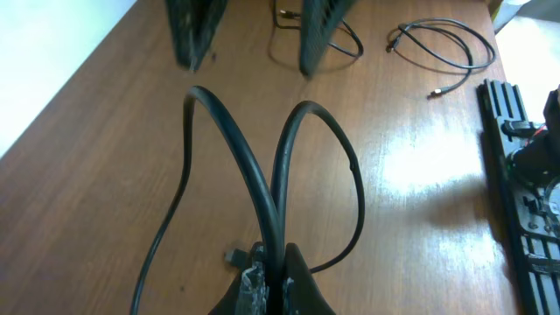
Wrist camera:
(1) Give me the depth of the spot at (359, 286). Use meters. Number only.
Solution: 0.355
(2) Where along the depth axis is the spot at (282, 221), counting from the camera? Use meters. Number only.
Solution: 0.089
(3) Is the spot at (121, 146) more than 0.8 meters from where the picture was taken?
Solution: no
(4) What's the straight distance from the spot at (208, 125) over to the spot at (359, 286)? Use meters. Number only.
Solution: 0.326
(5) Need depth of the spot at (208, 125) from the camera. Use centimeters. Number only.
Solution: 46.8
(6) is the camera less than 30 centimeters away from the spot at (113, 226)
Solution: no
